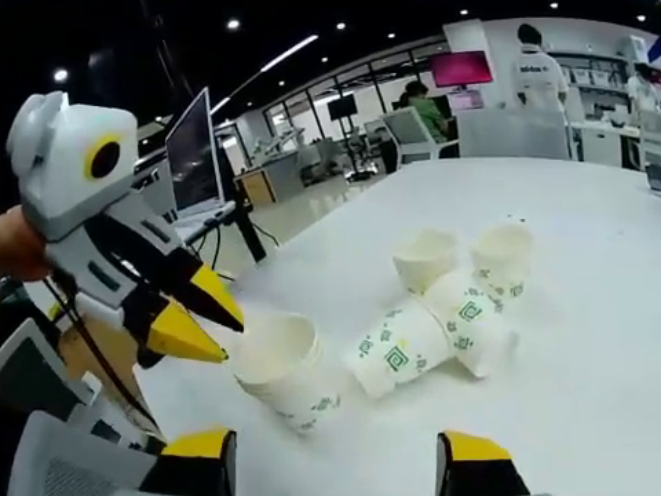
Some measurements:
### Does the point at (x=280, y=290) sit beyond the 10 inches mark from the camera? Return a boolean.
True

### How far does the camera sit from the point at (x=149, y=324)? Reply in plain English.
Approximately 5.2 inches.

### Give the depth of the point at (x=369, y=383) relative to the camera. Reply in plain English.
Its depth is about 8.4 inches.

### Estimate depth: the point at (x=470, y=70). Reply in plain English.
Its depth is about 84.8 inches.

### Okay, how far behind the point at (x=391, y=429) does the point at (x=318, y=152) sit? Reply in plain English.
It's 202.5 inches farther away.

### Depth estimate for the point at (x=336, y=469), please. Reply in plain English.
About 7.1 inches from the camera.

